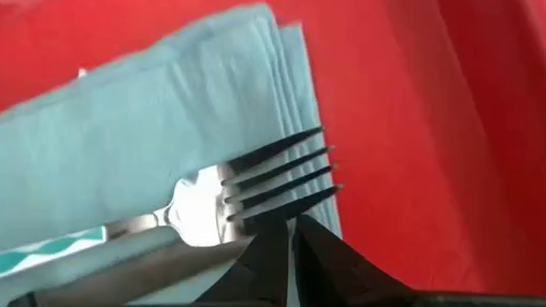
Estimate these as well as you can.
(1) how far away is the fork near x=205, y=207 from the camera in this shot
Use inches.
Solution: Approx. 4.9 in
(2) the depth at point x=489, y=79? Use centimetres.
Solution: Approx. 11.2 cm
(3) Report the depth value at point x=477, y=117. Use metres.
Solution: Approx. 0.116 m
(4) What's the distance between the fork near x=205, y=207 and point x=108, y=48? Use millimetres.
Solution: Approx. 85 mm
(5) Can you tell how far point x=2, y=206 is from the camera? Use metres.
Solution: Approx. 0.147 m
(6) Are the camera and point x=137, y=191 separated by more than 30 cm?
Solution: No
